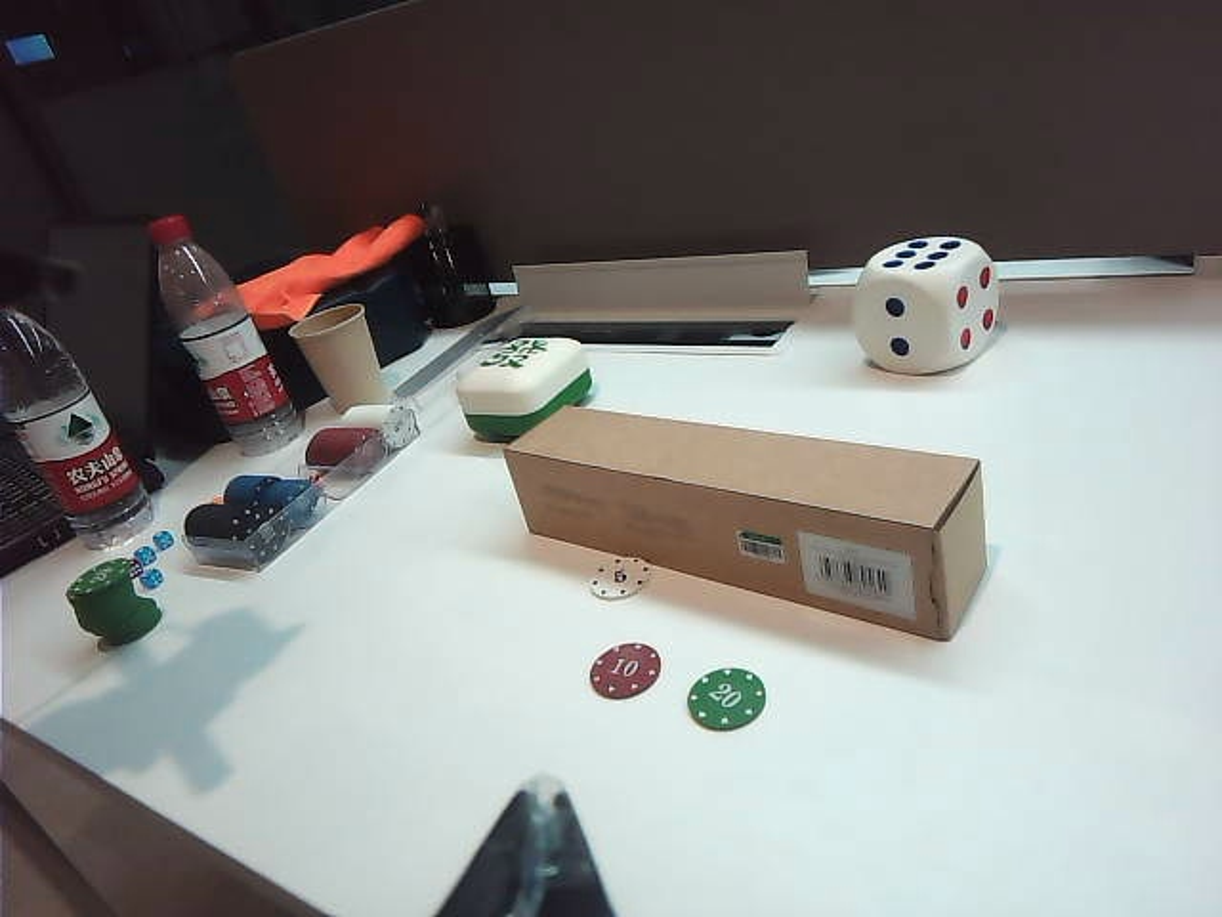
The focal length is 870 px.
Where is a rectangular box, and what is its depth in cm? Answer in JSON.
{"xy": [755, 509], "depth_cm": 45.9}
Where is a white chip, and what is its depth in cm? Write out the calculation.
Position in the image: (621, 575)
Edges: (592, 579), (648, 579)
Size in the image = 648 − 592 = 56 px
Physical size ≈ 3.5 cm
Depth = focal length × physical size / size in the image = 870 × 3.5 / 56 = 54.4 cm
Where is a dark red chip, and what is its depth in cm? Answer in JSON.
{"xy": [625, 669], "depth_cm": 46.2}
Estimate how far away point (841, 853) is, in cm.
34.4
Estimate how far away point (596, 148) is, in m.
0.91
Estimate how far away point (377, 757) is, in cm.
45.3
